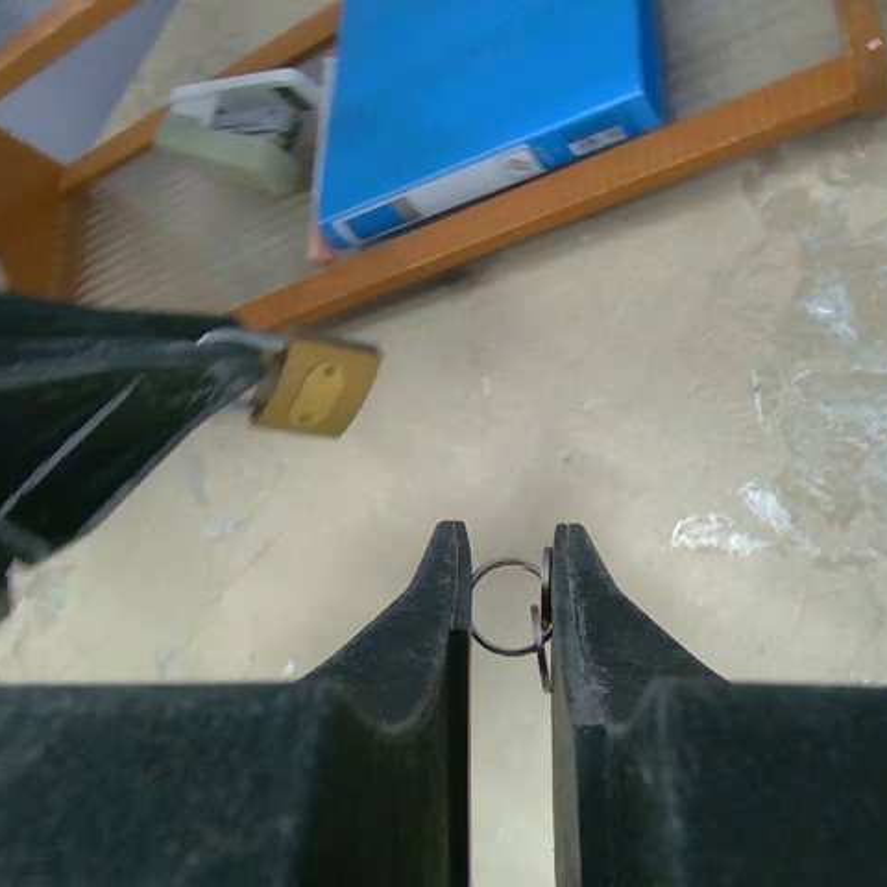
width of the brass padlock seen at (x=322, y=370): 3.1 centimetres
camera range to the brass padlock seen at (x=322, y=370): 24.7 centimetres
